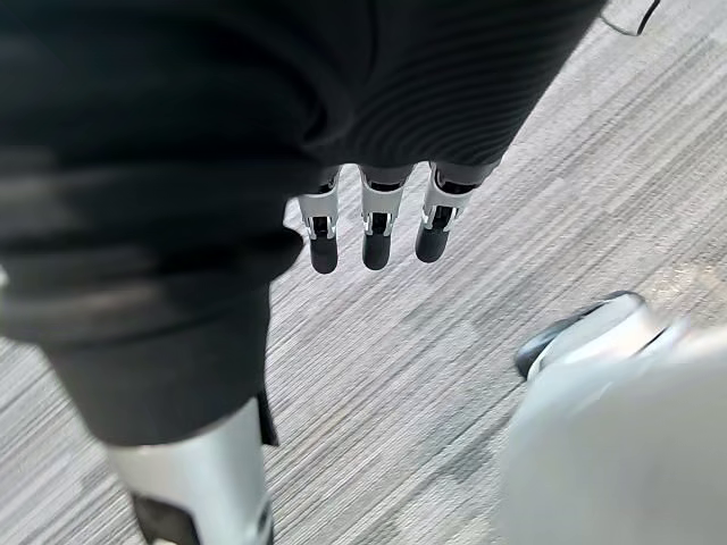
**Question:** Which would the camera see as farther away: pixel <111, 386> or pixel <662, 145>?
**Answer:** Pixel <662, 145>, I'd say.

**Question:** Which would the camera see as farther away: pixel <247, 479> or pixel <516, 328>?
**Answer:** I think pixel <516, 328>.

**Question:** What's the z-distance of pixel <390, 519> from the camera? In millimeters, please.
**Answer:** About 534mm from the camera.

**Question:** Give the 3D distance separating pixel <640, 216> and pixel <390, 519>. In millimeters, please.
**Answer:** Best guess: 617mm.

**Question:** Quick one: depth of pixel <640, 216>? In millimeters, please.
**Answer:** Close to 542mm.

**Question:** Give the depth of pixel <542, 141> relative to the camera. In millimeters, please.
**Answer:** Roughly 604mm.

